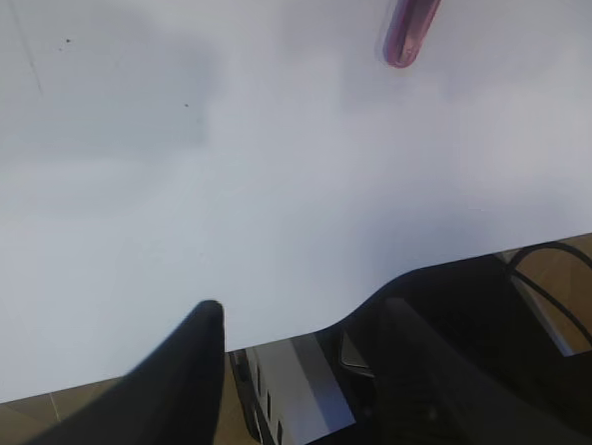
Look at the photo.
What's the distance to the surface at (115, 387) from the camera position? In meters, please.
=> 0.081
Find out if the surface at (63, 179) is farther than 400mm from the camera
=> No.
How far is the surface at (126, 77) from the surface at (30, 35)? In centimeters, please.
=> 3.9
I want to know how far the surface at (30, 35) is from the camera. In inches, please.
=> 7.7
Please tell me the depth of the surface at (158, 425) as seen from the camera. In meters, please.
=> 0.070
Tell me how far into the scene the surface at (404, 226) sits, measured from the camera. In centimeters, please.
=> 25.9
